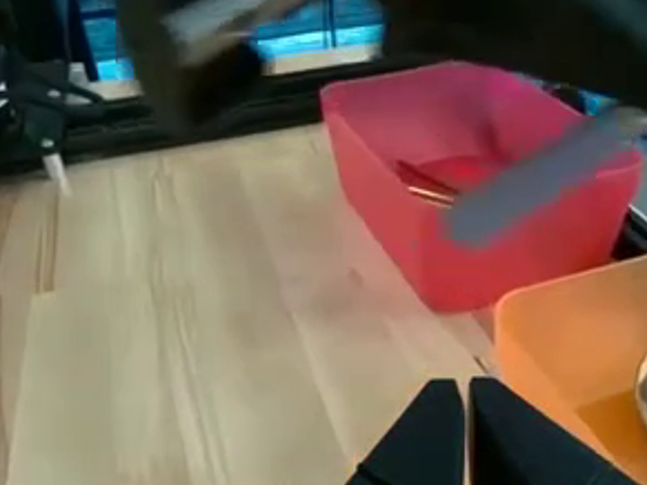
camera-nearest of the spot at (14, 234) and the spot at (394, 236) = spot at (394, 236)
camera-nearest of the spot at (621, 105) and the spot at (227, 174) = spot at (621, 105)
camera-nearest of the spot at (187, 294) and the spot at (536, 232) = spot at (536, 232)
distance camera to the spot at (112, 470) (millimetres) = 304
